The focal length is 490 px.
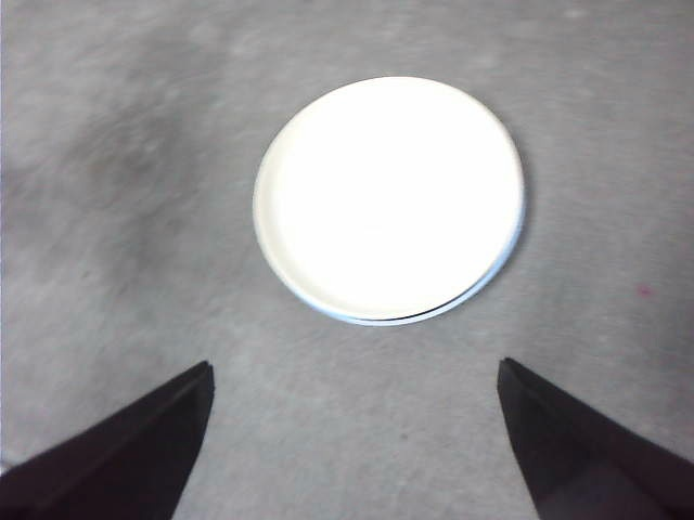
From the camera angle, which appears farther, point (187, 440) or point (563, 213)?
point (563, 213)

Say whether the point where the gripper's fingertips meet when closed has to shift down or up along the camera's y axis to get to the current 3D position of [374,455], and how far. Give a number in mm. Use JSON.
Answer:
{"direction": "down", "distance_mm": 105}

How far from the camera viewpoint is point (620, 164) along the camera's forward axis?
0.380 m

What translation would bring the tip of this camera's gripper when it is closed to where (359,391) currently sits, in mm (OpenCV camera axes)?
(2, 67, 229)

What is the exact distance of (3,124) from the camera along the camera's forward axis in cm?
53.9

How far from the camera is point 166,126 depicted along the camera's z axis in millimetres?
486

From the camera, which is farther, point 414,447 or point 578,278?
point 578,278

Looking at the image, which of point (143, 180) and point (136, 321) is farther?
point (143, 180)

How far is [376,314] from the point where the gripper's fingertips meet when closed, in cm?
23.7

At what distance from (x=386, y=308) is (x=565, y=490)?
0.275 meters

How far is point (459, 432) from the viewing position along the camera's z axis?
32.9cm

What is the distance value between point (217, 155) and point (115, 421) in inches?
15.70

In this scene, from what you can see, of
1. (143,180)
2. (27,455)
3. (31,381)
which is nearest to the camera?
(27,455)

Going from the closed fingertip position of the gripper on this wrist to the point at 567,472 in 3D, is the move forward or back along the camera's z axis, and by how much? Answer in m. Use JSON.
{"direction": "back", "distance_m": 0.033}

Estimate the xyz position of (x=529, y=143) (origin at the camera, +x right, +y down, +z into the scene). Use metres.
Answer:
(0.143, -0.095, 0.404)

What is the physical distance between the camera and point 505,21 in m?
0.458

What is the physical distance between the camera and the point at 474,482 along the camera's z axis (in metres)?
0.315

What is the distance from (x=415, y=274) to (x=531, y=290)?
8.5cm

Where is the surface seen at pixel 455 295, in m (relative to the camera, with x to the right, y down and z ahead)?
(0.072, 0.026, 0.349)

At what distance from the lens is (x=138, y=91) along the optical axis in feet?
1.688

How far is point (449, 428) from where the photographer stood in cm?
33.1

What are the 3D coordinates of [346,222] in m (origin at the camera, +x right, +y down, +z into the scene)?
(-0.008, -0.030, 0.403)

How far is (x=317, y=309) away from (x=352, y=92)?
0.632 ft

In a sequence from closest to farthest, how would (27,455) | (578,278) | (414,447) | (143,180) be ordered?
(414,447) < (578,278) < (27,455) < (143,180)

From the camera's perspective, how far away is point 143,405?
3.81 inches

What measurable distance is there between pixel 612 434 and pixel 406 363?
0.898 ft

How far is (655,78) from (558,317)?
224mm
